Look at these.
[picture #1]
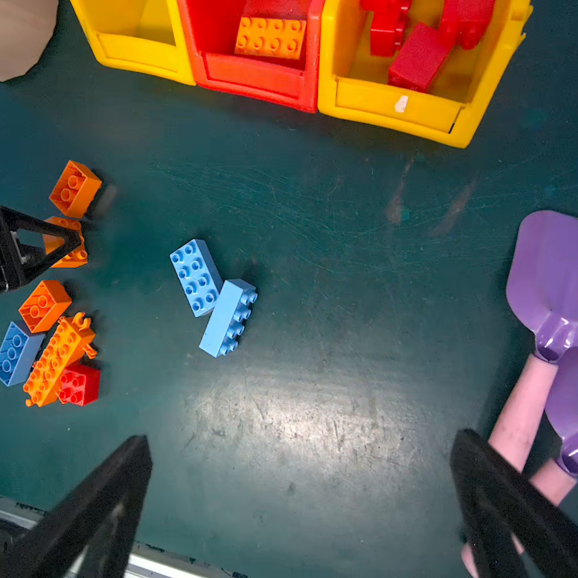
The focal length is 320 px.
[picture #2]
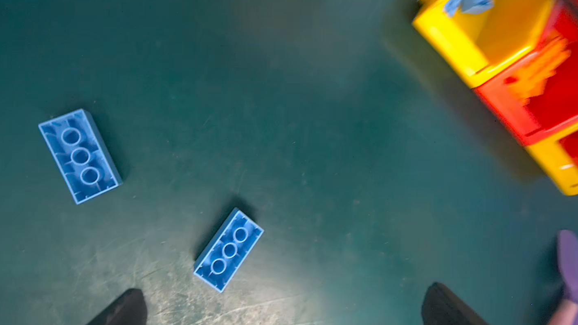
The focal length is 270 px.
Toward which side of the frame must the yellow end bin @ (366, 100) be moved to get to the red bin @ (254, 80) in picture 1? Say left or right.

left

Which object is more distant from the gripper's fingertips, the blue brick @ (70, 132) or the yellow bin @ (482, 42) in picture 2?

yellow bin

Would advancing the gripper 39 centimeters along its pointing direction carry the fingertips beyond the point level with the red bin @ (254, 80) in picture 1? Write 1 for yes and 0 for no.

1

